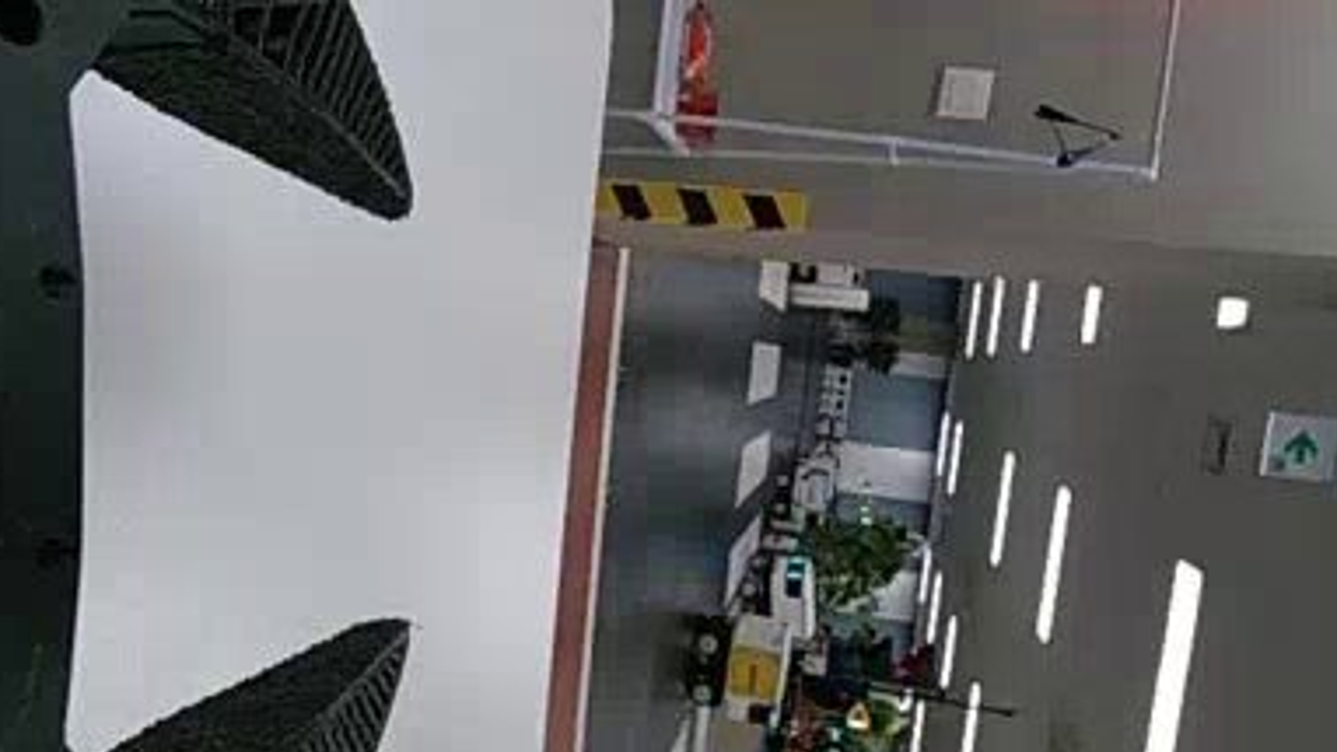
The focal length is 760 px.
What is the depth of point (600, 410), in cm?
311.1
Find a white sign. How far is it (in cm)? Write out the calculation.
Position in the image: (1303, 442)
Edge pixels: (1299, 480), (1305, 418)
Apparent span = √((1305 − 1299)² + (480 − 418)²) = 62 px
Real span ≈ 21.9 cm
Distance from the camera = focal length × real span / apparent span = 760 × 21.9 / 62 = 268.5 cm
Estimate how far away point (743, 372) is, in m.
6.331
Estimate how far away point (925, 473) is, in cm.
1381.2
